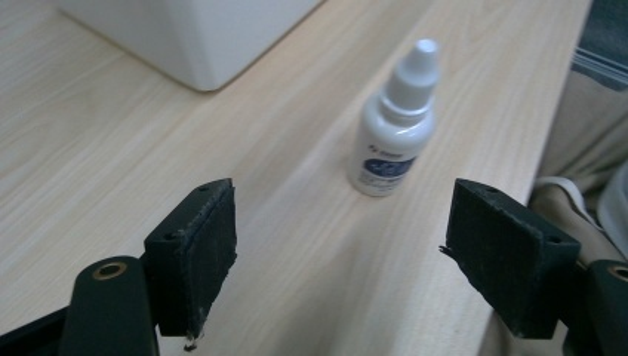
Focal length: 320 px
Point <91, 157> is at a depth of 0.18 m.
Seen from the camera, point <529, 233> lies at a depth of 0.07 m.
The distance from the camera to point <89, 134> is 0.18 m.
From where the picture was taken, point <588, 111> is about 0.32 m away.
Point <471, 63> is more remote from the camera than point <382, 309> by 0.08 m.
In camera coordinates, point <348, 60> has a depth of 0.22 m.
